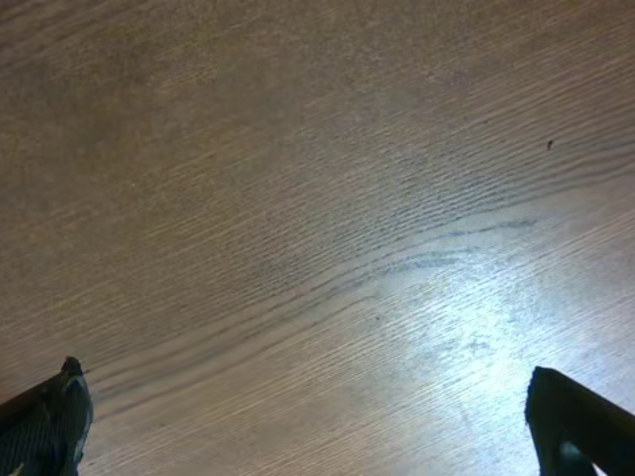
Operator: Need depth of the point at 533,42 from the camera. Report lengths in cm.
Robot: Approx. 21.5 centimeters.
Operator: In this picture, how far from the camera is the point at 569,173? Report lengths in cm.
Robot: Approx. 23.8 centimeters.
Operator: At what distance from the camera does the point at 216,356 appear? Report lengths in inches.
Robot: Approx. 8.7 inches.
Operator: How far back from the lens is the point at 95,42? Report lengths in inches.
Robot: Approx. 6.8 inches.
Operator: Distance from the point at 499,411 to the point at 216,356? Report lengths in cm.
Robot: Approx. 18.0 centimeters.
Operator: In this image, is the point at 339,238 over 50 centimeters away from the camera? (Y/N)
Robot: N.
